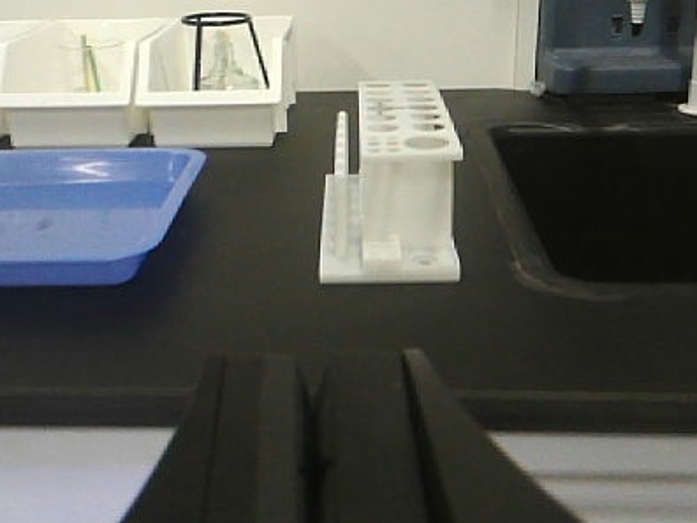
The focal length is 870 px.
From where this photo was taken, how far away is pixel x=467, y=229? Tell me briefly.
From where the picture was taken, pixel x=467, y=229 is about 27.5 in away.
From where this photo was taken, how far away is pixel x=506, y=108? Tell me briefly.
From where the picture was taken, pixel x=506, y=108 is about 41.4 in away.
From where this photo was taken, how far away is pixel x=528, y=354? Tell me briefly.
From where the picture was taken, pixel x=528, y=354 is about 20.6 in away.
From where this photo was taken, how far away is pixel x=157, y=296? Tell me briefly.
From where the picture was taken, pixel x=157, y=296 is about 23.6 in away.
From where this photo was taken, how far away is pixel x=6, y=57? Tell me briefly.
From where the picture was taken, pixel x=6, y=57 is about 36.5 in away.
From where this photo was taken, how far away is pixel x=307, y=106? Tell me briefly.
From where the picture was taken, pixel x=307, y=106 is about 42.9 in away.
